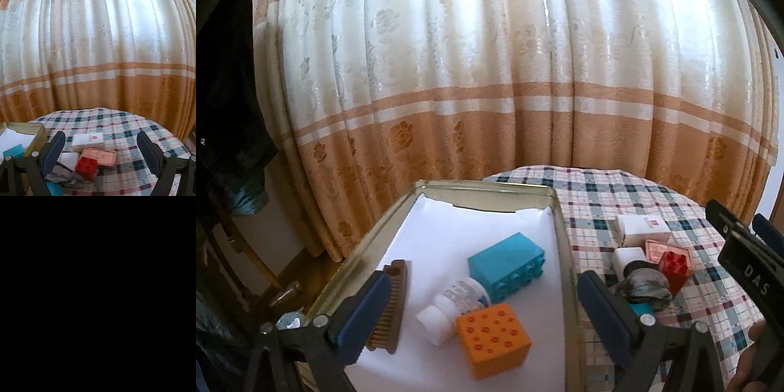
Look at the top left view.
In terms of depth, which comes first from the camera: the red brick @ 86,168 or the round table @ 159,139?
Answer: The red brick
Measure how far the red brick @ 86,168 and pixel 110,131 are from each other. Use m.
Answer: Roughly 0.159 meters
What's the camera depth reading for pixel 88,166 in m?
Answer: Roughly 0.147 meters
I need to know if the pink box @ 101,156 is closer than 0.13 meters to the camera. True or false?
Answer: False
